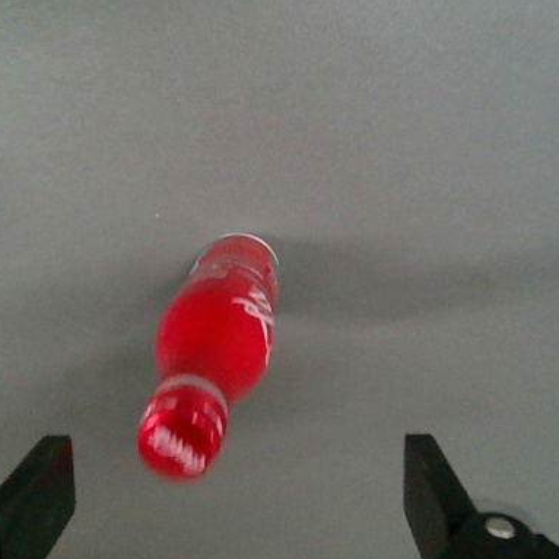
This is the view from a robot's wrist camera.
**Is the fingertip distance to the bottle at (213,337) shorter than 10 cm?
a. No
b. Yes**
b. Yes

